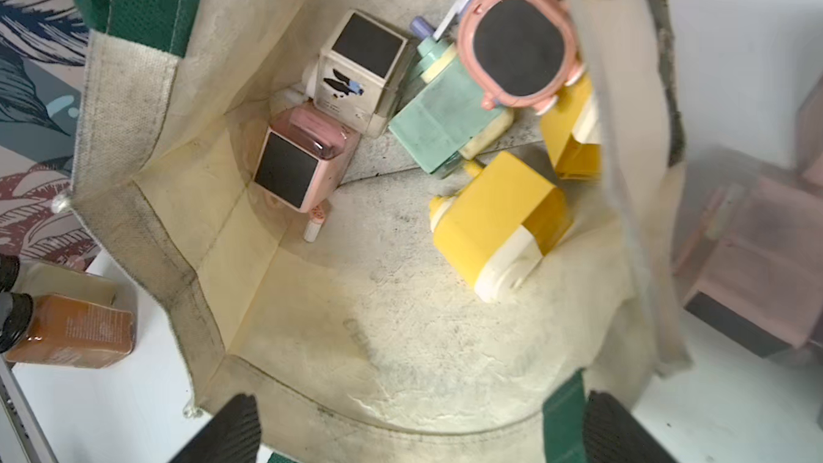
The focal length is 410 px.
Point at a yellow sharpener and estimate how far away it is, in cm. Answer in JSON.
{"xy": [504, 220], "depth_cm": 27.7}
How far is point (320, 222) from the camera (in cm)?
36.3
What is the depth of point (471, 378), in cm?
27.6
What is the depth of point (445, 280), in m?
0.32
